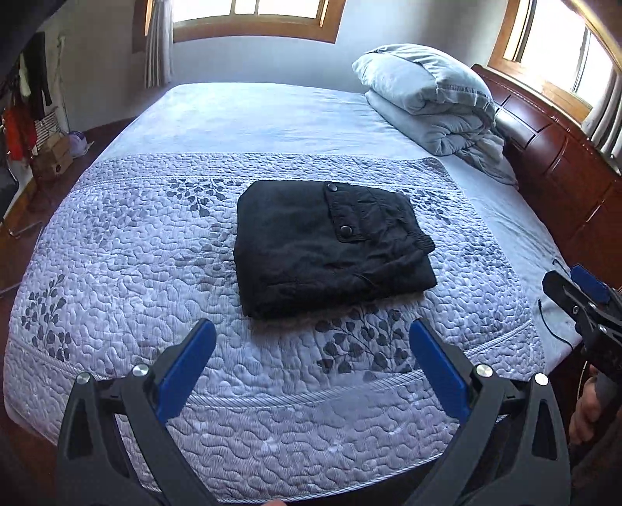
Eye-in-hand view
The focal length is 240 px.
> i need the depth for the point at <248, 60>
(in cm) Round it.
139 centimetres, roughly.
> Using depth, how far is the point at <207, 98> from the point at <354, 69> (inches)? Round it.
Somewhere around 37 inches.
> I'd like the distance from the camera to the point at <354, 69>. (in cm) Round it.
117 centimetres.
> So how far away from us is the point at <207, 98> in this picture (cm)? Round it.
About 92 centimetres.
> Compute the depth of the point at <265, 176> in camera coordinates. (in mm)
Its depth is about 585 millimetres.
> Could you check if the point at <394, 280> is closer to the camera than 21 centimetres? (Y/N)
N.
